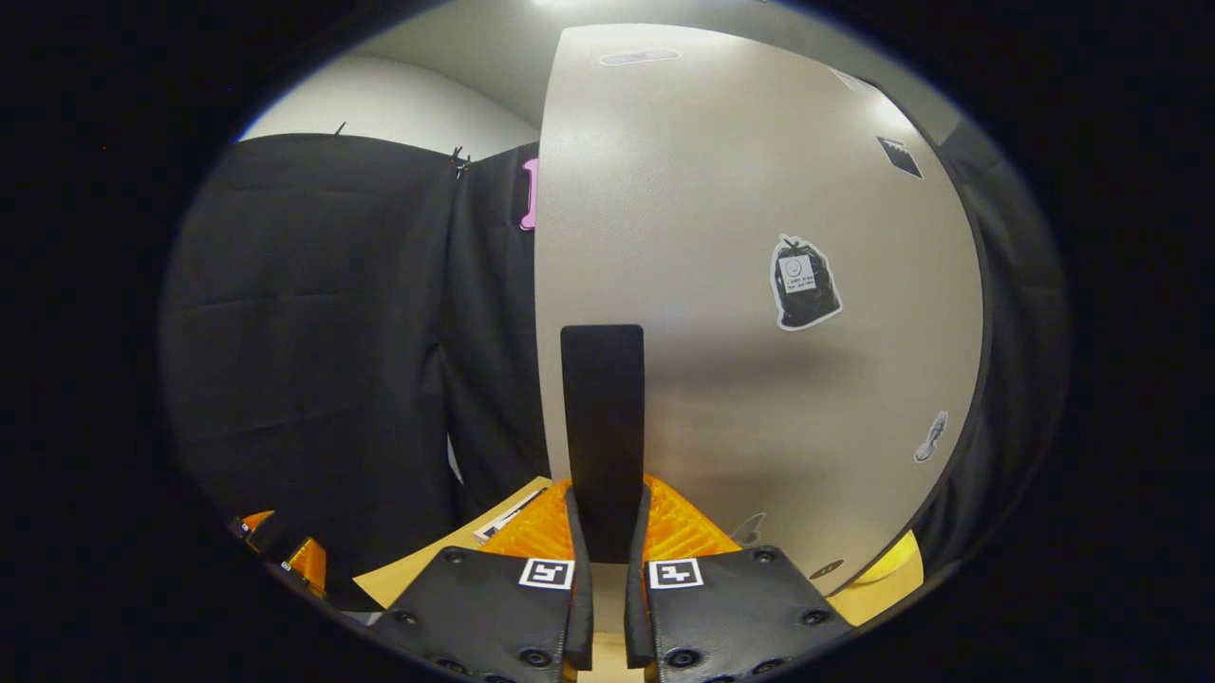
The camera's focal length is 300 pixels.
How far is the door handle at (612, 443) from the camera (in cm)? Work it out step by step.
Actual span ≈ 2.9 cm
Opposite edges: (569, 445), (644, 443)
Apparent span = √((644 − 569)² + (445 − 443)²) = 75 px
Distance = focal length × actual span ÷ apparent span = 300 × 2.9 ÷ 75 = 11.6 cm
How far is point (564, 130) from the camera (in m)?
0.147
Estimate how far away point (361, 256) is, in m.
0.823
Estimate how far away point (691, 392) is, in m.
0.153
